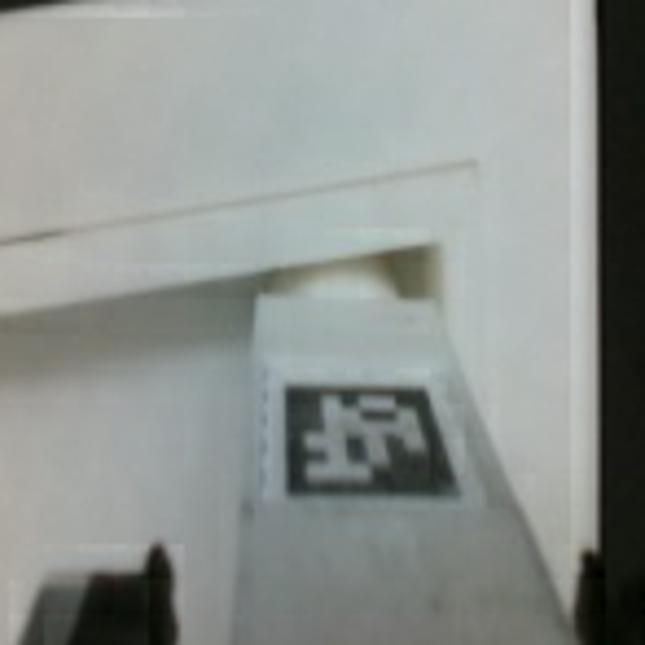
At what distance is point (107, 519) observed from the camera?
0.15 m

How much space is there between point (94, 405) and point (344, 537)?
9.2cm

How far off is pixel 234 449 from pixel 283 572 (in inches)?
3.31

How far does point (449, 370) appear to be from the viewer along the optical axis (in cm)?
9.2

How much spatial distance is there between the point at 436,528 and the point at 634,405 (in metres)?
0.10

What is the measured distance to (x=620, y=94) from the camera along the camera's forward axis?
141 millimetres

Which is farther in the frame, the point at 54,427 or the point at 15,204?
the point at 54,427

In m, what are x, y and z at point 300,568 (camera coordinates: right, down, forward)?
(-0.002, 0.013, 0.067)

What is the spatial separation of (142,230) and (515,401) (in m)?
0.07

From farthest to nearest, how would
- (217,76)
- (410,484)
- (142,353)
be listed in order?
(142,353) → (217,76) → (410,484)

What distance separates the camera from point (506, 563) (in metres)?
0.07

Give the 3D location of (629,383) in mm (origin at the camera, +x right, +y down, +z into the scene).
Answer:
(67, 7, 151)

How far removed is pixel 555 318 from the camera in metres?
0.12

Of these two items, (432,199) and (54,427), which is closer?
(432,199)

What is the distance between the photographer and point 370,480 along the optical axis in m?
0.08

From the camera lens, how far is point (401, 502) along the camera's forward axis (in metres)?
0.07

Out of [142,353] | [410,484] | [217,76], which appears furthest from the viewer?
[142,353]

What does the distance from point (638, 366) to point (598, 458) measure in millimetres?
14

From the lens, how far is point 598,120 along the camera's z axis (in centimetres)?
14.1

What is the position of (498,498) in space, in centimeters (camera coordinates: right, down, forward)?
(1.9, 1.1, 7.5)

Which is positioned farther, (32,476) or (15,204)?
(32,476)

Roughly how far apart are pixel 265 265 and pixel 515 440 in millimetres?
47

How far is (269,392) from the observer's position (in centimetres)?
8.7
